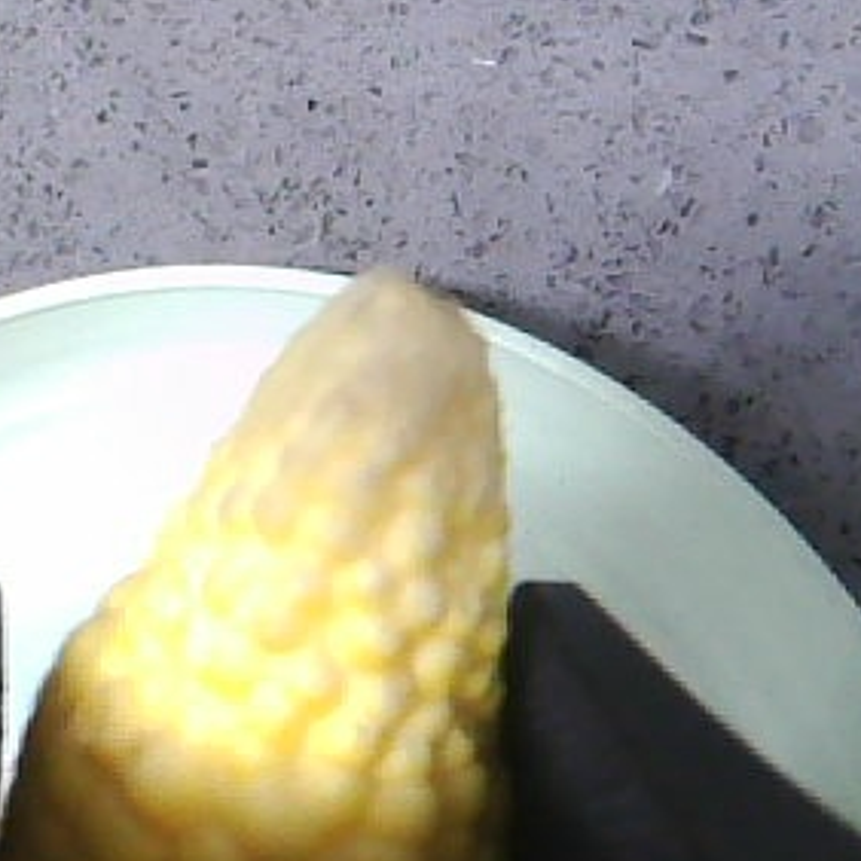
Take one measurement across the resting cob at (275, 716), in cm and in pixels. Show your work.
True size ~ 3.4 cm
Edges: (61, 656), (499, 779)
Size in pixels = sqrt((499 - 61)**2 + (779 - 656)**2) = 455 px
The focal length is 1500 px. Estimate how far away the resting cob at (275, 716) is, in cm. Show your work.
Depth = focal length * true size / size in pixels = 1500 * 3.4 / 455 = 11.2 cm
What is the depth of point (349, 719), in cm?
10.5
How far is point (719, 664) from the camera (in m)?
0.203
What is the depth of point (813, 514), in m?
0.221
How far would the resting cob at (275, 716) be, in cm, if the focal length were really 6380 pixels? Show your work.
Depth = focal length * true size / size in pixels = 6380 * 3.4 / 455 = 47.7 cm
